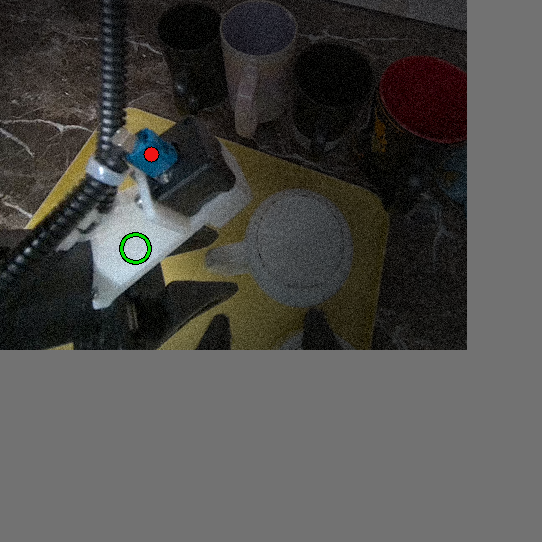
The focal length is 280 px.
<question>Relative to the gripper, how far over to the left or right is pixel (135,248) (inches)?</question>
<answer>It's 2.4 in left.</answer>
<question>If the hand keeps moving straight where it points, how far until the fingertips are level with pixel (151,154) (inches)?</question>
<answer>1.6 in from the fingertips.</answer>
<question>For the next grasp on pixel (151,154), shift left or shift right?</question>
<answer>Pixel (151,154)? left.</answer>
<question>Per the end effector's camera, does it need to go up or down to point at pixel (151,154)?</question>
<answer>Go up to aim at pixel (151,154).</answer>
